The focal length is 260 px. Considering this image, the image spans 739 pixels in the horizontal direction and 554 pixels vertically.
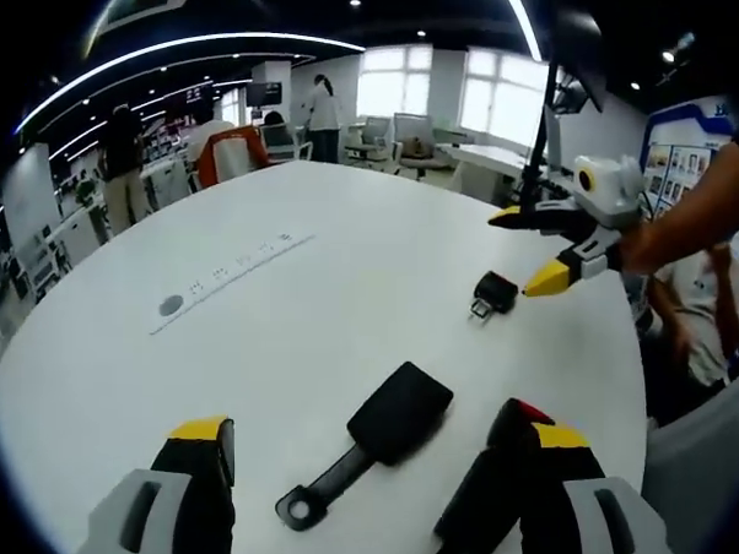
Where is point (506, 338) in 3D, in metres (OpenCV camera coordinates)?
(0.159, 0.069, 0.267)

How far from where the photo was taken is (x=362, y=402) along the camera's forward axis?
20.0 centimetres

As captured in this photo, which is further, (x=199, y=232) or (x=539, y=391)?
(x=199, y=232)

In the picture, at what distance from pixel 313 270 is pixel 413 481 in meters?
0.284

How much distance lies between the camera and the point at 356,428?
16.0 cm

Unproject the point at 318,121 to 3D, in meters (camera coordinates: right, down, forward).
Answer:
(-0.778, -2.402, 3.449)

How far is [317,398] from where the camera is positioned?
20.0cm

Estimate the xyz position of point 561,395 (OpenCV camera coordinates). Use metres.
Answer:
(0.205, 0.119, 0.200)

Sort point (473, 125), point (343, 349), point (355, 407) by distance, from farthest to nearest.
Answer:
1. point (473, 125)
2. point (343, 349)
3. point (355, 407)

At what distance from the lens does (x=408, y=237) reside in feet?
1.485

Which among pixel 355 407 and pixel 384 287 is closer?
pixel 355 407

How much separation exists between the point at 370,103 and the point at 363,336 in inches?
224.56

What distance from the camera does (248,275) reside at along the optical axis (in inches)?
13.36

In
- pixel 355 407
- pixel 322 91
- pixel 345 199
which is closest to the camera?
pixel 355 407

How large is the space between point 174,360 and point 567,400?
0.422 meters

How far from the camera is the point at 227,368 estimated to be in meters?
0.215

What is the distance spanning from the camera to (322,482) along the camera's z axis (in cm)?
13.8

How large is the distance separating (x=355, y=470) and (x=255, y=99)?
18.902 ft

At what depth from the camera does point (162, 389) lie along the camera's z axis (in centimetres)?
18.1

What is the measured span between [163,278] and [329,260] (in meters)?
0.274

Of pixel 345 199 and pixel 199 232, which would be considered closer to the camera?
pixel 199 232

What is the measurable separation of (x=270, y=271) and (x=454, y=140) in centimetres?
483.8

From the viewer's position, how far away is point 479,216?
59.0 cm
